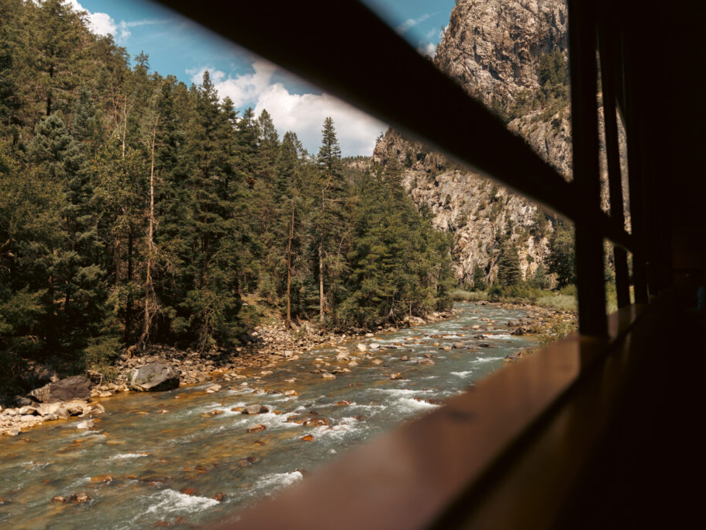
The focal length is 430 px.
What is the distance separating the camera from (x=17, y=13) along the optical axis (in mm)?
29408

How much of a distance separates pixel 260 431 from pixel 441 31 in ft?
36.1

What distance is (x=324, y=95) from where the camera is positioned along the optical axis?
326 mm

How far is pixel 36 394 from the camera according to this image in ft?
42.0

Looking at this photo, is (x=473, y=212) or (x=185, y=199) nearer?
(x=185, y=199)

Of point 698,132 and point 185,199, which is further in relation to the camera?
point 185,199

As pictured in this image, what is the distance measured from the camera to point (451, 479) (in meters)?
0.35

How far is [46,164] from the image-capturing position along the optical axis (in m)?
19.4

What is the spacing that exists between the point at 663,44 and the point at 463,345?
58.7 ft

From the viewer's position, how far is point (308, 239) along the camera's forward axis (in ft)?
103

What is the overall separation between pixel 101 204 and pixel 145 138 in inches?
160

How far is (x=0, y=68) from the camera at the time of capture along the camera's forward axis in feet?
66.4

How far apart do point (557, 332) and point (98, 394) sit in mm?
18595

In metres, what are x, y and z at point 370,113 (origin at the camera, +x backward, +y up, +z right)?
(-0.34, 0.12, 0.01)

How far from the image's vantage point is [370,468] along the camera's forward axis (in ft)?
1.09

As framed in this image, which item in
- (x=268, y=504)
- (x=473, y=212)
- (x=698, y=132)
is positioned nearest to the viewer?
(x=268, y=504)

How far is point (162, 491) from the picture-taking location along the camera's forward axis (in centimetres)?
793

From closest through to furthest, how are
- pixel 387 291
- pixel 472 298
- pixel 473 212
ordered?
1. pixel 387 291
2. pixel 472 298
3. pixel 473 212

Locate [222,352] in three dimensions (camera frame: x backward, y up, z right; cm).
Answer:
(-2018, -417, -622)

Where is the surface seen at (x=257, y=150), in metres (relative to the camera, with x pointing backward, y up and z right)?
(-46.00, 12.45, -10.37)

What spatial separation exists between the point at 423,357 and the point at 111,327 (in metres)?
13.3

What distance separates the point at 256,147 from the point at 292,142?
5.39 metres
